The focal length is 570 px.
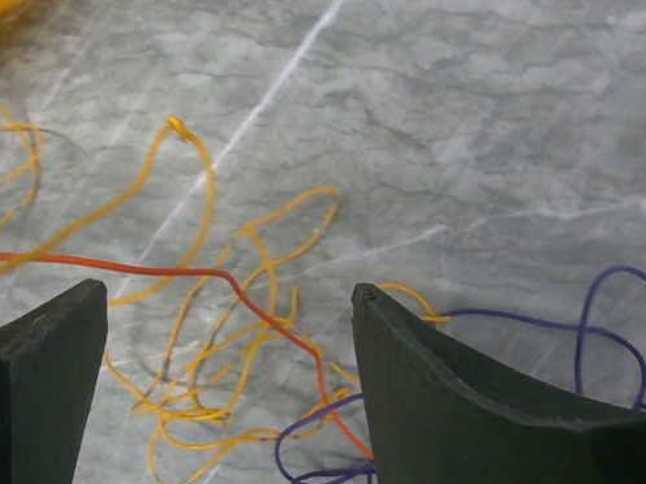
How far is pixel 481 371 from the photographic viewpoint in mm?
91

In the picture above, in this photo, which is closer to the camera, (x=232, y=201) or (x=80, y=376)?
(x=80, y=376)

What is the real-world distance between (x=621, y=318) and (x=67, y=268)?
0.215m

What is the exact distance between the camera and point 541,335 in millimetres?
220

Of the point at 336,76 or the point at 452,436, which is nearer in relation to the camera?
the point at 452,436

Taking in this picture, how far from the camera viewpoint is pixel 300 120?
0.220 meters

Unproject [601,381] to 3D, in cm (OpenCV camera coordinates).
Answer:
(9.9, 5.0, 22.0)

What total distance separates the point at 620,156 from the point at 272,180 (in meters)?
0.126

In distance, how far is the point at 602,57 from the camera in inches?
8.45

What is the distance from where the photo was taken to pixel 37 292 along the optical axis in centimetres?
22.8

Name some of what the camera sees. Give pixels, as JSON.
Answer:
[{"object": "red wire", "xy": [1, 256]}]

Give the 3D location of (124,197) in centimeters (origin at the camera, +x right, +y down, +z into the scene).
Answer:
(-8.2, -1.9, 22.4)

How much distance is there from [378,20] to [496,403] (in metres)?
0.176

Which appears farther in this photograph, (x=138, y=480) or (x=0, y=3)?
(x=138, y=480)

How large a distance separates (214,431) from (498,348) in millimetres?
115

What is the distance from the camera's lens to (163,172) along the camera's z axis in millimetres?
223

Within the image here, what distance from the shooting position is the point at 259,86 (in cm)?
22.0

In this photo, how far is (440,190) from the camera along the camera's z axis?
0.219 meters
